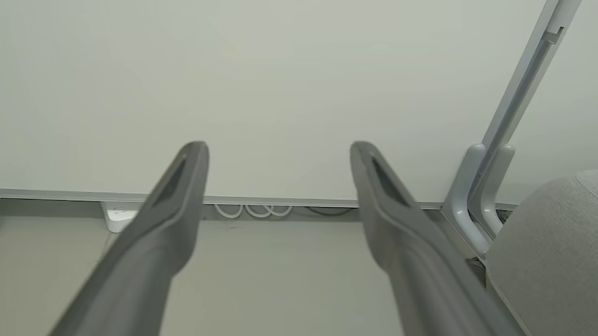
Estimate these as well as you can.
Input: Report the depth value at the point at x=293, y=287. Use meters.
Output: Approximately 0.737 meters.
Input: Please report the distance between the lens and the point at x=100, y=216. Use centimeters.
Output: Approximately 78.7 centimeters.
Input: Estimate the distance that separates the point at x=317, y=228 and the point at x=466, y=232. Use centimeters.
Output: Approximately 32.2 centimeters.
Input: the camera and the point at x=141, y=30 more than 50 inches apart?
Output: Nope.
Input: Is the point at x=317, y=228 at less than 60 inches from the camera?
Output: Yep.
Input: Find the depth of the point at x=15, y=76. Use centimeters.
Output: Approximately 57.3 centimeters.
